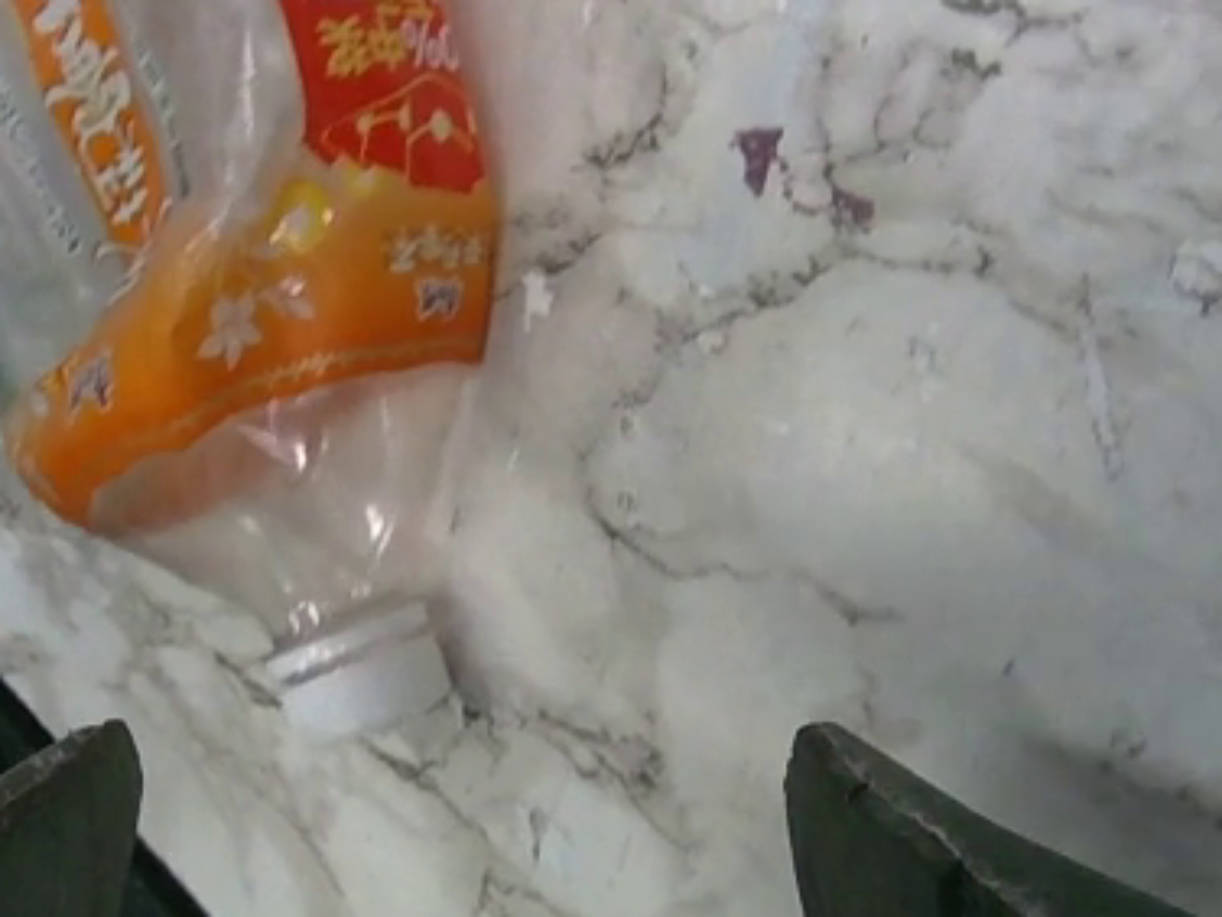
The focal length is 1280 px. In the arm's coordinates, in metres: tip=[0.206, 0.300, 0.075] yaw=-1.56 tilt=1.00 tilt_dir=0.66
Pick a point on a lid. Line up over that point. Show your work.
Lid: at (372, 674)
Going straight down, the gripper lands at: (752, 672)
Offset right in the picture ≈ -0.069 m
Offset up in the picture ≈ -0.007 m
Picture right, in the arm's axes = (cos(yaw), sin(yaw)) = (cos(-1.56), sin(-1.56)) = (0.011, -1.000)
Picture up, in the arm's axes = (-sin(yaw), cos(yaw)) = (1.000, 0.011)
Move = offset right × picture right + offset up × picture up = -0.069 × (0.011, -1.000) + (-0.007) × (1.000, 0.011) = (-0.008, 0.069) m
New position = tip + move = (0.206, 0.300) + (-0.008, 0.069) = (0.198, 0.369) m
Length of the move = √((-0.008)² + 0.069²) = 0.069 m
Lined up before the move (within 0.02 m)? 0.069 ≥ 0.02, so no
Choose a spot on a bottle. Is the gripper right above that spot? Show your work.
Bottle: at (147, 34)
Going straight down, the gripper lands at: (752, 672)
Offset right in the picture ≈ -0.082 m
Offset up in the picture ≈ 0.100 m
Picture right, in the arm's axes = (cos(yaw), sin(yaw)) = (cos(-1.56), sin(-1.56)) = (0.011, -1.000)
Picture up, in the arm's axes = (-sin(yaw), cos(yaw)) = (1.000, 0.011)
Move = offset right × picture right + offset up × picture up = -0.082 × (0.011, -1.000) + 0.100 × (1.000, 0.011) = (0.099, 0.083) m
New position = tip + move = (0.206, 0.300) + (0.099, 0.083) = (0.305, 0.383) m
Length of the move = √(0.099² + 0.083²) = 0.129 m
Lined up (within 0.02 m)? 0.129 ≥ 0.02, so no
